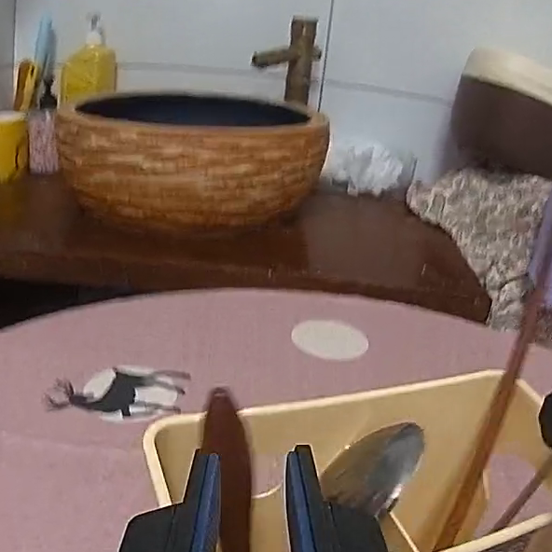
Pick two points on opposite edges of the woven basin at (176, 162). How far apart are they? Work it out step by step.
Physical size ≈ 33.7 cm
Edges: (60, 162), (324, 162)
Size in the image = 324 − 60 = 264 px
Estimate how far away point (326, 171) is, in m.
0.960
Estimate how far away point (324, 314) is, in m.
0.561
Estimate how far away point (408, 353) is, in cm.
51.1
